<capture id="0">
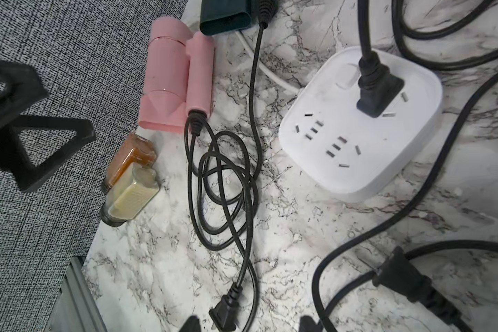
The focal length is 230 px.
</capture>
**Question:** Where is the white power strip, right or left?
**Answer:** right

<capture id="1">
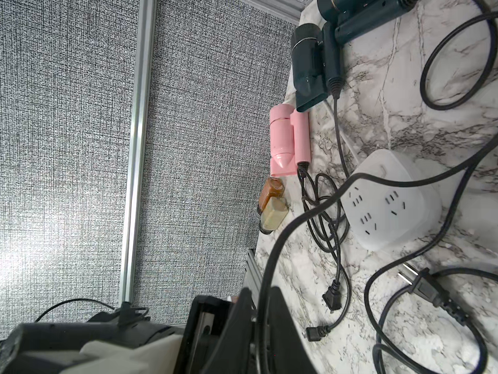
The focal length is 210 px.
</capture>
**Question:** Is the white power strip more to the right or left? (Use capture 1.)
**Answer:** right

